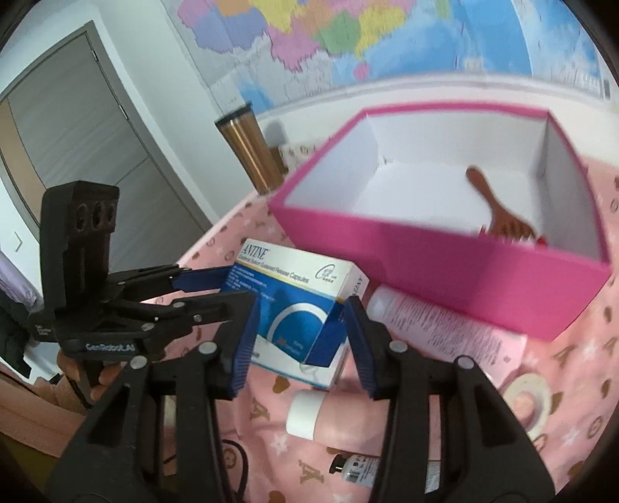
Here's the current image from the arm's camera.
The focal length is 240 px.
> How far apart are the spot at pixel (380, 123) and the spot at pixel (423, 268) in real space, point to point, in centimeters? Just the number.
27.2
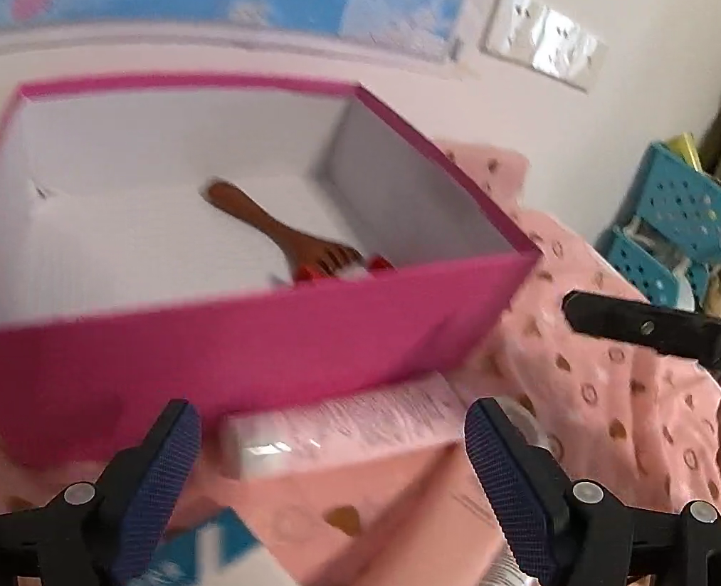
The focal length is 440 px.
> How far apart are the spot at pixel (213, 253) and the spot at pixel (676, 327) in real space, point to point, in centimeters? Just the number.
29.3
